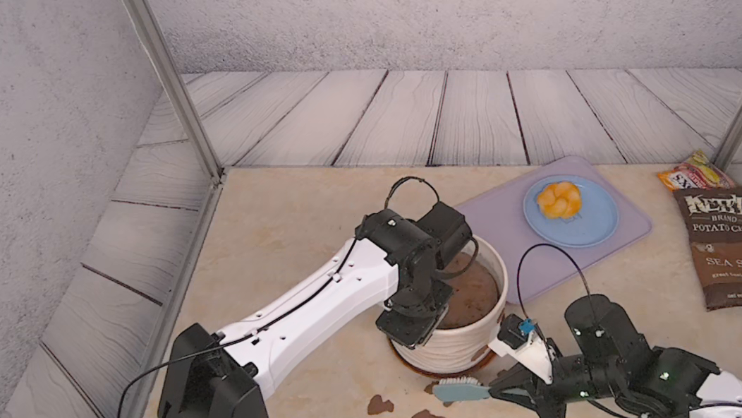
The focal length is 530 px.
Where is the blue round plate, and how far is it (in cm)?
(596, 222), 112.6 cm
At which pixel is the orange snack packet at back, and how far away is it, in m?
(696, 171), 1.180 m
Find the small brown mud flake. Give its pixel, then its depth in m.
(423, 416), 0.871 m
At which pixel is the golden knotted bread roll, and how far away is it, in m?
(559, 200), 1.123 m
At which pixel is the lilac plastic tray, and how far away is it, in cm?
(629, 224), 111.9 cm
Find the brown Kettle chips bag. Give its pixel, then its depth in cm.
(725, 226), 107.3 cm
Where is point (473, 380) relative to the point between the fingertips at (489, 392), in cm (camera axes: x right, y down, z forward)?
-2.0, -0.7, 2.6
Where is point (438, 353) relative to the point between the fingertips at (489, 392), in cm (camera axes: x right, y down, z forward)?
-7.0, -2.6, 10.3
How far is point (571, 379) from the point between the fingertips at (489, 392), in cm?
13.3
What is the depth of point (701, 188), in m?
1.158
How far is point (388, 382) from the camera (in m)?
0.911
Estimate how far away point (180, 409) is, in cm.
46.6
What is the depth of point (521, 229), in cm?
111.0
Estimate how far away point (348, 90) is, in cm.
111.6
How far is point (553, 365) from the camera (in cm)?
67.8
